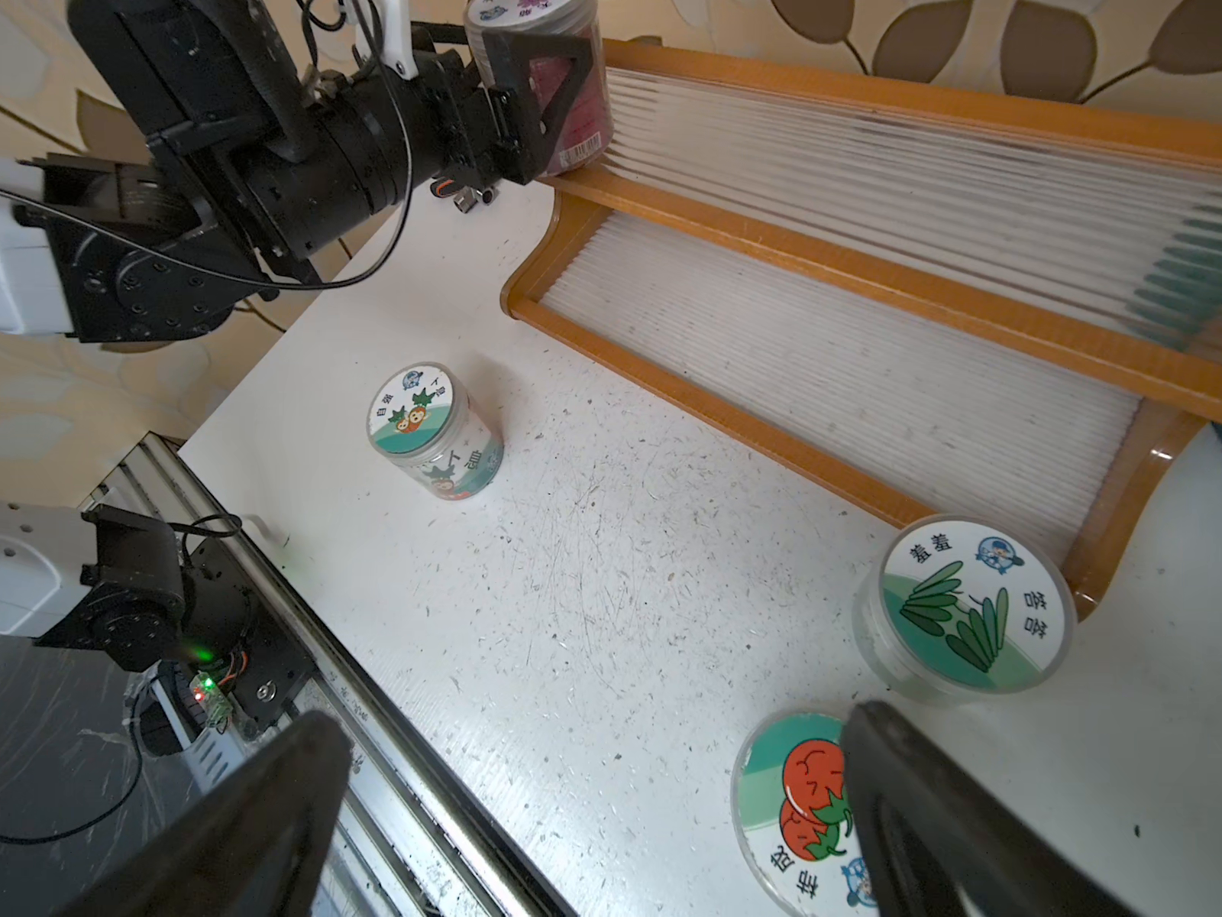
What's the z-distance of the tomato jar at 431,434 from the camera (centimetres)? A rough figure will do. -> 39 cm
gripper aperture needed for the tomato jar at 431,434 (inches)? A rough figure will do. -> 3 in
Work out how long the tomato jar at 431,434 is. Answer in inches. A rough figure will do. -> 5 in
